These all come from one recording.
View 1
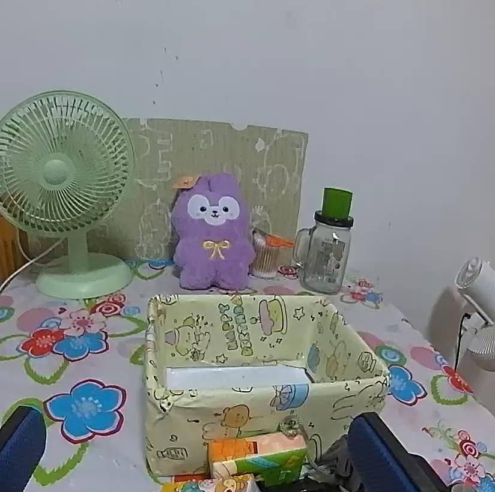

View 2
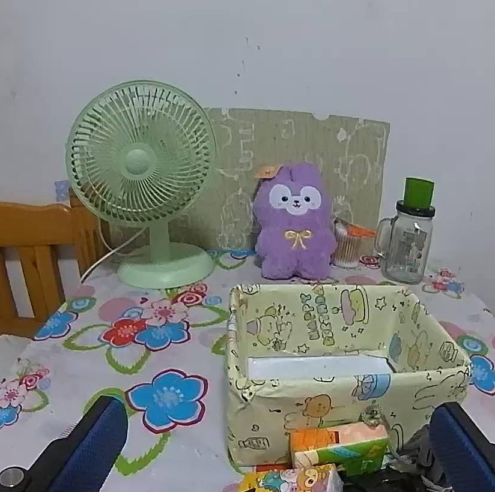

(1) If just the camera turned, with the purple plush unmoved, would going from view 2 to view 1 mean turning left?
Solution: No.
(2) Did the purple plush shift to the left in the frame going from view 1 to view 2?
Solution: No.
